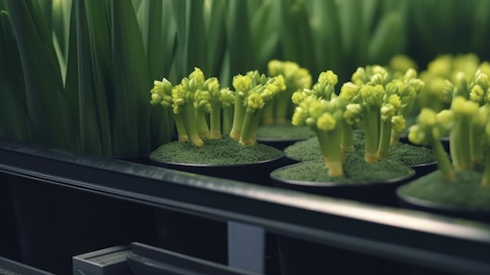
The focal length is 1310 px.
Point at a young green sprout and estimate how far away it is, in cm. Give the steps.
Position in the image: (323, 118)
Opposite edges: (320, 74), (337, 176)
Apparent size = √((337 − 320)² + (176 − 74)²) = 103 px
True size ≈ 7.5 cm
Distance from the camera = focal length × true size ÷ apparent size = 1310 × 7.5 ÷ 103 = 95.4 cm
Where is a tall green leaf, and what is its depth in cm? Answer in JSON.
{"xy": [155, 22], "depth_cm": 110.4}
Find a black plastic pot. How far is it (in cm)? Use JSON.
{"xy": [486, 216], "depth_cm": 84.8}
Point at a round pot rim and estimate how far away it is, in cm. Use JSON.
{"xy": [471, 209], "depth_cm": 84.9}
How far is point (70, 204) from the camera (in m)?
1.069
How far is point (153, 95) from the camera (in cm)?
106.4
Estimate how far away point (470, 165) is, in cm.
92.1
